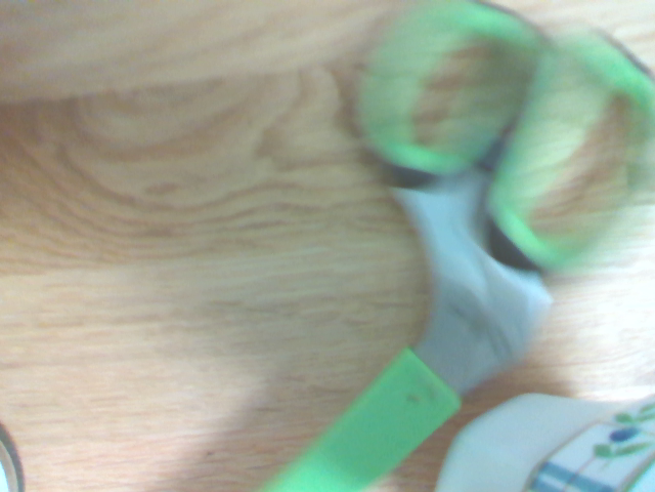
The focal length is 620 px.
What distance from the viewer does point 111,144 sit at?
184mm

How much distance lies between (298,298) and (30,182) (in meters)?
0.086

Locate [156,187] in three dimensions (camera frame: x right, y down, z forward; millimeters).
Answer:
(-51, -16, 184)

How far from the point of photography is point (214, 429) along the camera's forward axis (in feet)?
0.601

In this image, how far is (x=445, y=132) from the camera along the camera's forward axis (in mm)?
181

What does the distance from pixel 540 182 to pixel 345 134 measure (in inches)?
2.29

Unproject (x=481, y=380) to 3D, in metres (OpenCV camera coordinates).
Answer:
(0.044, 0.041, 0.181)

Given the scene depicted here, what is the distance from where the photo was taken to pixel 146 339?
0.184 m

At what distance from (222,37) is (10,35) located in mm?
63

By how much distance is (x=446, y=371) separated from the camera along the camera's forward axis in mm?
181

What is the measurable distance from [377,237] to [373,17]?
64mm

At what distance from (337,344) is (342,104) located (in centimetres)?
7.1

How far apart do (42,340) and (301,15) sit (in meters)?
0.122

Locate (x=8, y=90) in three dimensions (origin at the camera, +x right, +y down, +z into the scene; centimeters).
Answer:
(-9.5, -4.4, 18.6)

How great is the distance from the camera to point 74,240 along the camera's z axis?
0.606ft

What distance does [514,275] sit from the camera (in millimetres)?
179

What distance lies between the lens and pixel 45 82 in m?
0.186

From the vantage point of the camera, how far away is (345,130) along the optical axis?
0.597 feet
